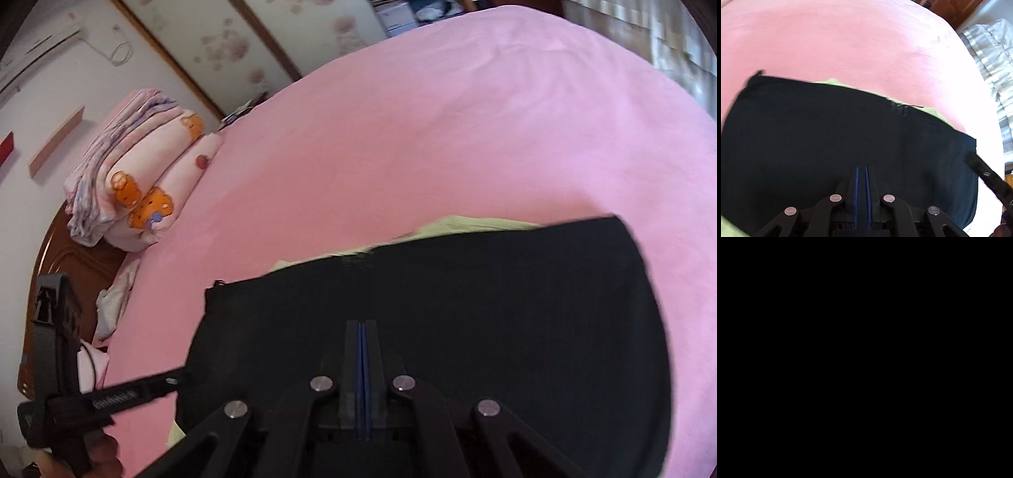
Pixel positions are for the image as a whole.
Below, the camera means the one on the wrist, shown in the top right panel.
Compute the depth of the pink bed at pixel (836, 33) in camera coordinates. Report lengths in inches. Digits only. 14.3
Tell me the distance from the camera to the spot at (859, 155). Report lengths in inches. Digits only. 9.1
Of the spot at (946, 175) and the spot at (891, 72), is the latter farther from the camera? Yes.
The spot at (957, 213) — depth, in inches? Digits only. 9.8
